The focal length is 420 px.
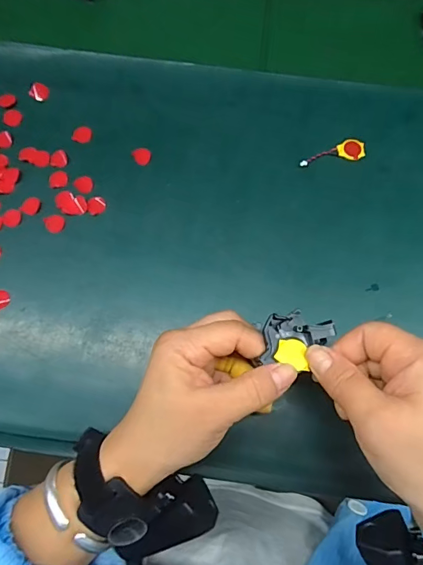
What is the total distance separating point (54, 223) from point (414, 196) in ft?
1.033

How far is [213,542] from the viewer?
1.141 feet

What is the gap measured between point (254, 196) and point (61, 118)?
193mm

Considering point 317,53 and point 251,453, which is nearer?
point 251,453

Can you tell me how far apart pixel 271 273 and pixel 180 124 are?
0.161 m

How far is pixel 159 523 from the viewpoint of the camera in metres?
0.276

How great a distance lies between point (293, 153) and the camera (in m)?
0.374

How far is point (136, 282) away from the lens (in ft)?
1.150

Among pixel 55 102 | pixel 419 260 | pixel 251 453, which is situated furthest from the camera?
pixel 55 102

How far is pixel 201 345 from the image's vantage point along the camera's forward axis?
259 millimetres

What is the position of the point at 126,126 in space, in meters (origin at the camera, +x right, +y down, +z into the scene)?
(-0.078, -0.143, 0.385)

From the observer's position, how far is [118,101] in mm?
390

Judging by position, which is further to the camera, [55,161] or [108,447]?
[55,161]

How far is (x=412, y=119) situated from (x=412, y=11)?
0.130m

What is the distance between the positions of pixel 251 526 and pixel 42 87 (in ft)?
1.459

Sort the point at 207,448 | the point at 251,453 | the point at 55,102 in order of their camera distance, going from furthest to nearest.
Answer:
the point at 55,102
the point at 251,453
the point at 207,448

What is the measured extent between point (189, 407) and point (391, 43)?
416 millimetres

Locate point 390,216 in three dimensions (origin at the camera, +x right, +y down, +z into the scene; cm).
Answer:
(15.5, -5.7, 36.2)

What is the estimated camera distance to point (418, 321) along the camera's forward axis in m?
0.341

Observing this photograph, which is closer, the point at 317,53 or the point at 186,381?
the point at 186,381

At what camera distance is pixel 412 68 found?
42.6cm

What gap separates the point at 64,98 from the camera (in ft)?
1.283

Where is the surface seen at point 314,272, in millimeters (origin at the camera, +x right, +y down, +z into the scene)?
(87, -9, 352)
